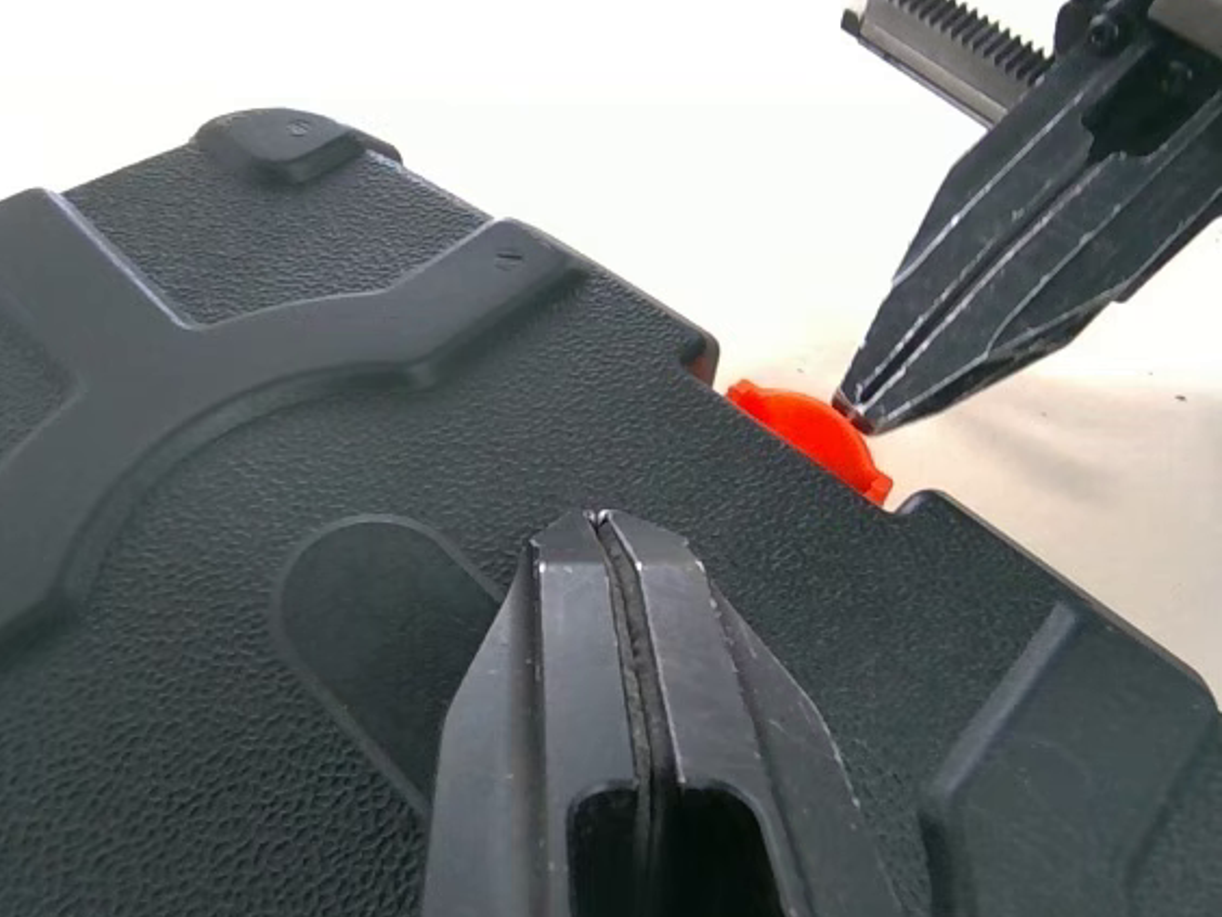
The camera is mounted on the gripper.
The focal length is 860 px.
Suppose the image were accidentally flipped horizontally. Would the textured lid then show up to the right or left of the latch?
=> Right
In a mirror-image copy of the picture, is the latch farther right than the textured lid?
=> No
